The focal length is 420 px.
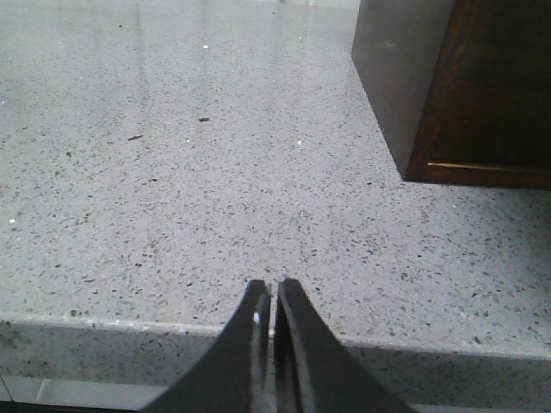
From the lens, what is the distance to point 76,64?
39.2 centimetres

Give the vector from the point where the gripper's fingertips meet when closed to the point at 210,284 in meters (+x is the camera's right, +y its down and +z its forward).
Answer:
(-0.028, 0.008, 0.068)

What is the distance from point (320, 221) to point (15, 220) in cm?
15.2

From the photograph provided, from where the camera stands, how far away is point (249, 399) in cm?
6.3

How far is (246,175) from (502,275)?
0.473 feet

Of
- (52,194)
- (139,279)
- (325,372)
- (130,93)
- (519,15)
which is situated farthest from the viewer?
(130,93)

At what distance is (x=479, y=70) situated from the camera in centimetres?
22.1

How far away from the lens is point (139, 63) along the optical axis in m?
0.408

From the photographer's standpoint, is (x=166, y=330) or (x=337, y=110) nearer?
(x=166, y=330)

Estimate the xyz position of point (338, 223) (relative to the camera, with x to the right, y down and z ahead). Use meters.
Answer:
(0.033, 0.018, 0.224)

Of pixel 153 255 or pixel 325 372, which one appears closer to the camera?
pixel 325 372

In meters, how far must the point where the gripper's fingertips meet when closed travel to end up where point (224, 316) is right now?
0.060

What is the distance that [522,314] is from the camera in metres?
0.182

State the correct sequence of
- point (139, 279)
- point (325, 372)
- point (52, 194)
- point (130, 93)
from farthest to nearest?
point (130, 93), point (52, 194), point (139, 279), point (325, 372)

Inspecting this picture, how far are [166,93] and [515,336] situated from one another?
0.295 metres

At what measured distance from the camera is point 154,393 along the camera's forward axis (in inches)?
6.99

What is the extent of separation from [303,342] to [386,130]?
247 mm

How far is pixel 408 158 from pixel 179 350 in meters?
0.167

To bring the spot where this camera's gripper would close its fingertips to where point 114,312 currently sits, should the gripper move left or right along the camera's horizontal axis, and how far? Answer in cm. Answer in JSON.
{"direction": "left", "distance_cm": 6.4}

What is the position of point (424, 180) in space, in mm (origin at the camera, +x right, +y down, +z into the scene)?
(90, -5, 259)

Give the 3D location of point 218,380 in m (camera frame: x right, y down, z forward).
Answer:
(-0.009, 0.031, 0.068)

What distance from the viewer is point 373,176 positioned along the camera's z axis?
26.4cm

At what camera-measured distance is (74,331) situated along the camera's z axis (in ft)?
0.535

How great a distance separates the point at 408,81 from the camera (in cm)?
26.2

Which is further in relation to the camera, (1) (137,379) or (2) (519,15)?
(2) (519,15)

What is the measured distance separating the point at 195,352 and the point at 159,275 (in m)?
0.038

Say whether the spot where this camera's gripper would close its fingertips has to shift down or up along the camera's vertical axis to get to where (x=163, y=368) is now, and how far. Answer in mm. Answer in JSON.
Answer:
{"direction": "down", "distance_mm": 38}
